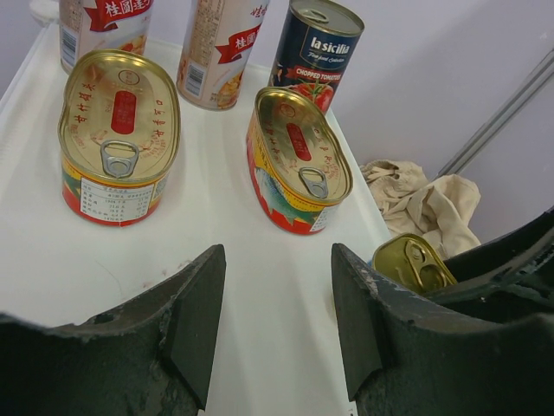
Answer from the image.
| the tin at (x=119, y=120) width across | 69 mm |
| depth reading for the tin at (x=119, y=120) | 221 mm |
